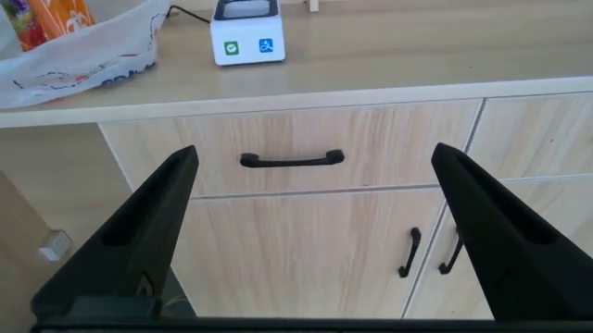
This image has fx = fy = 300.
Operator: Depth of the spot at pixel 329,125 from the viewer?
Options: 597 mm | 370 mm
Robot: 370 mm
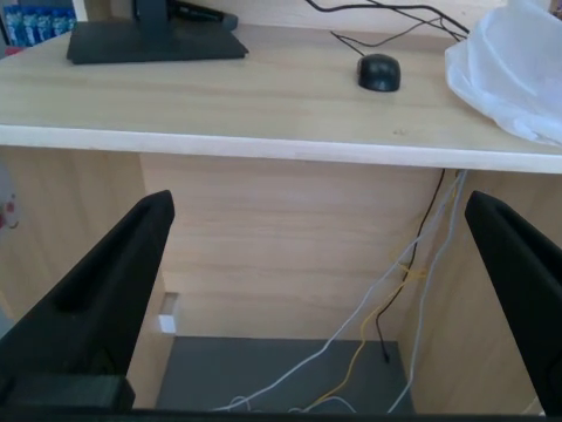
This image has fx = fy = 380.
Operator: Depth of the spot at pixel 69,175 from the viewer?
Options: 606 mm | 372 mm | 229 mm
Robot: 606 mm
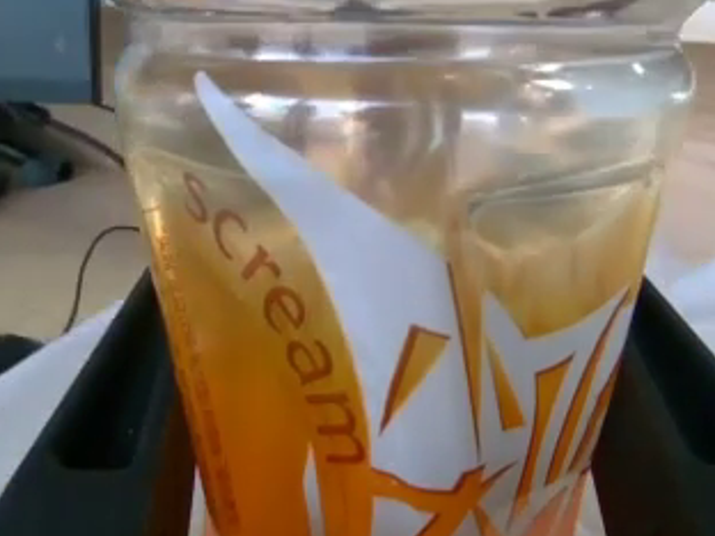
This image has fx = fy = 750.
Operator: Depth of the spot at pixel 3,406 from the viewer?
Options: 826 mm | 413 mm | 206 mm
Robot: 206 mm
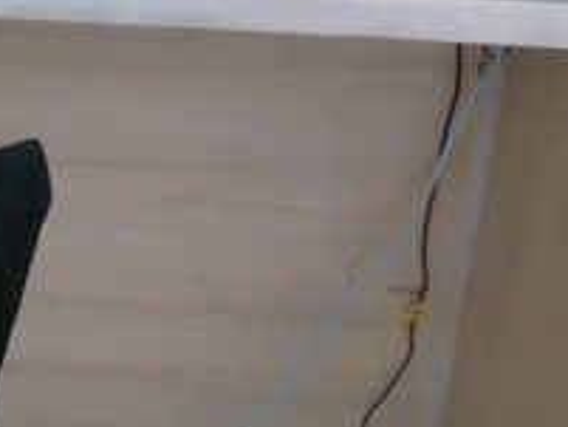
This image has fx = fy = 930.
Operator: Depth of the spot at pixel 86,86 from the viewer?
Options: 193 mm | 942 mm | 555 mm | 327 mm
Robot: 942 mm
